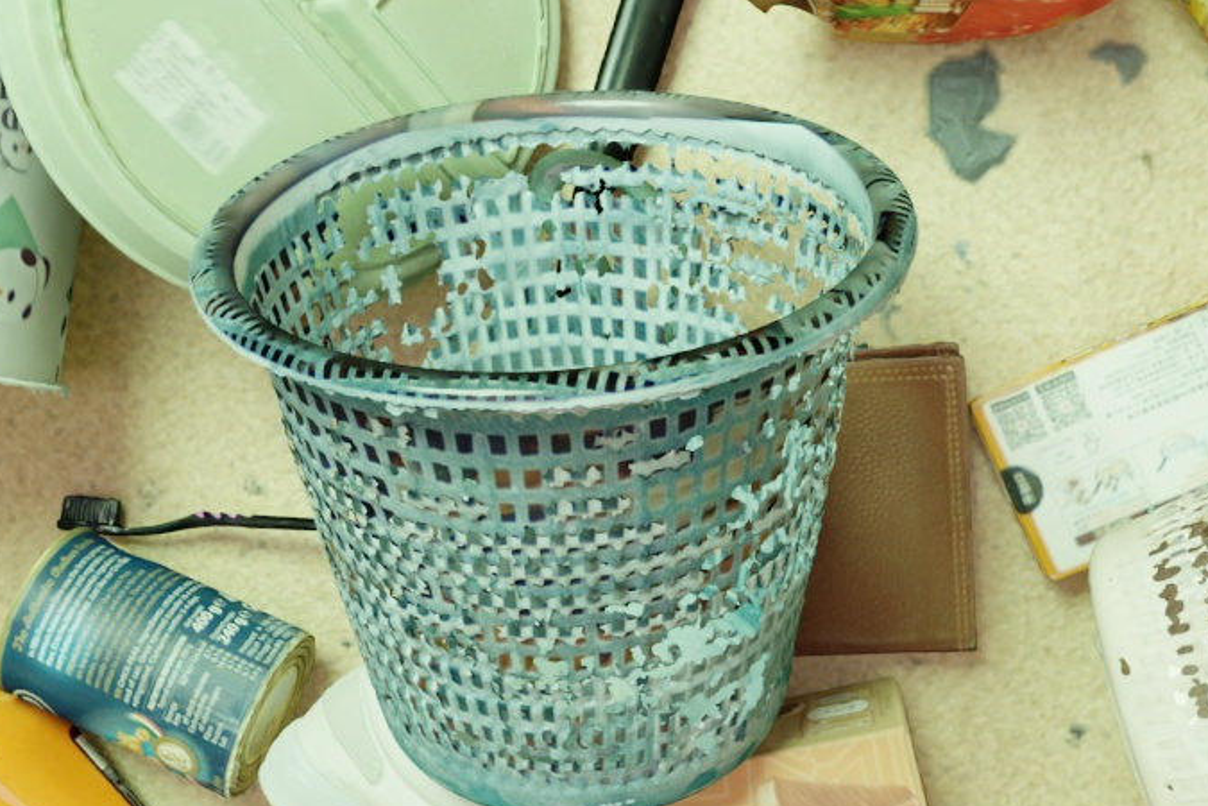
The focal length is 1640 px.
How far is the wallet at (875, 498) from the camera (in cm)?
64.2
